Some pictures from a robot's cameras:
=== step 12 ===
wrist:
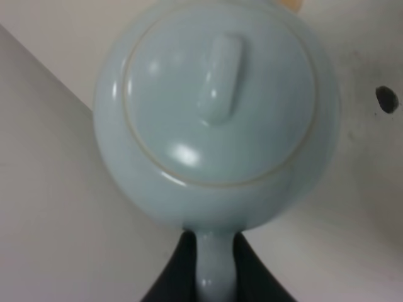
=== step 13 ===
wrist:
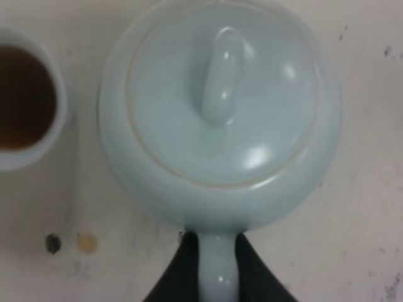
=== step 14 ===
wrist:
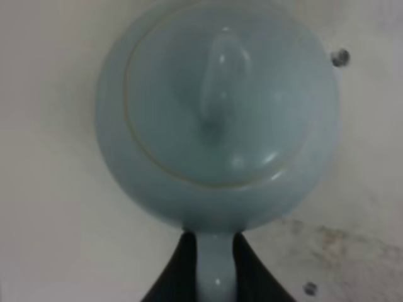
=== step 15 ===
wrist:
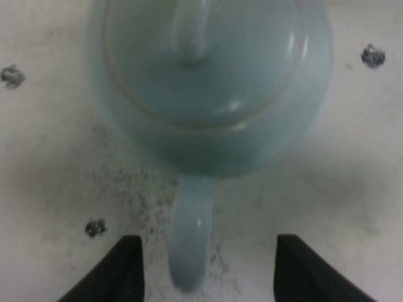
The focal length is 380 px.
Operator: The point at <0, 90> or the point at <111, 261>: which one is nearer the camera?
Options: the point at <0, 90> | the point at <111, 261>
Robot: the point at <111, 261>
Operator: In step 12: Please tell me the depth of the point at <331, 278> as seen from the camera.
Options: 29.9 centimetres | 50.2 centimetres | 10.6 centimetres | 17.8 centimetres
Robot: 29.9 centimetres
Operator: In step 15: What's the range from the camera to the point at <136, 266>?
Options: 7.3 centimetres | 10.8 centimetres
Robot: 10.8 centimetres
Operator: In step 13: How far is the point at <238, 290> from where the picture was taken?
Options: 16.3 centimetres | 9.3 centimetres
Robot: 9.3 centimetres
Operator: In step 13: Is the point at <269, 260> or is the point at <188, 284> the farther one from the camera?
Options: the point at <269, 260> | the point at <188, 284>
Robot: the point at <269, 260>
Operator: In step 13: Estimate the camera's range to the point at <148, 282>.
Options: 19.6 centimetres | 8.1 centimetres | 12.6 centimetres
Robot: 19.6 centimetres
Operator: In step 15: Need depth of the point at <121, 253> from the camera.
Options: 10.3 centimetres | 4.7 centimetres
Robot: 10.3 centimetres
